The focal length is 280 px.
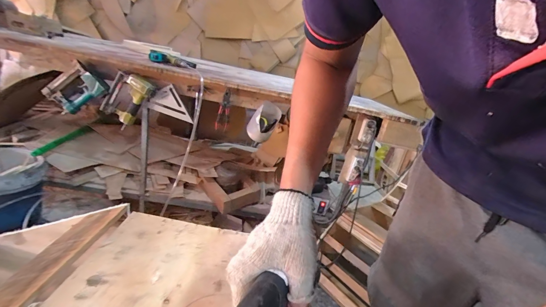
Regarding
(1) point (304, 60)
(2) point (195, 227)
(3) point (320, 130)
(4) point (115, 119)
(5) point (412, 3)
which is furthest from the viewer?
(4) point (115, 119)

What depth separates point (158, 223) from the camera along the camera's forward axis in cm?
59.8

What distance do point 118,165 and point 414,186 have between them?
1.308m

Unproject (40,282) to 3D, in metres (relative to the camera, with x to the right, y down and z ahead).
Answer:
(-0.330, 0.184, 0.399)

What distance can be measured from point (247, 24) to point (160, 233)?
6.374ft

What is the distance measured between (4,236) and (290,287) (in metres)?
0.750

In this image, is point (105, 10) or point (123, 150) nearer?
point (123, 150)

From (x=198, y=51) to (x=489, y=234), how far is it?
2271 mm

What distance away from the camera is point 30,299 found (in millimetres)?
377

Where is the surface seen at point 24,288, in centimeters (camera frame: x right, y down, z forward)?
(-35.0, 19.0, 39.5)

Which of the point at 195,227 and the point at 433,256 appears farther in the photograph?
the point at 195,227

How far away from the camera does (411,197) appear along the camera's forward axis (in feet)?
1.605

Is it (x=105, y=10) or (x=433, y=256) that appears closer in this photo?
(x=433, y=256)

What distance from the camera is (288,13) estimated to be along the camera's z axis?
216.4 centimetres

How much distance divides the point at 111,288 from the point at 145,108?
0.913 metres

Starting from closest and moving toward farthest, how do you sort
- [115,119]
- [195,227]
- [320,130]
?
[320,130], [195,227], [115,119]

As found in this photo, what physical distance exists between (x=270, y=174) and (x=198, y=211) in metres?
0.426

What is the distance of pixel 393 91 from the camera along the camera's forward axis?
2472 mm

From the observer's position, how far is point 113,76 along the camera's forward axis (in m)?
1.101

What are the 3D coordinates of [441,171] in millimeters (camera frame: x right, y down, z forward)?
(262, 28, 437)

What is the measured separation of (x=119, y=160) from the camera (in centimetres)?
134.9

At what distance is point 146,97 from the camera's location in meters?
1.102

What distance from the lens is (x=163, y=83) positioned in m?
1.099
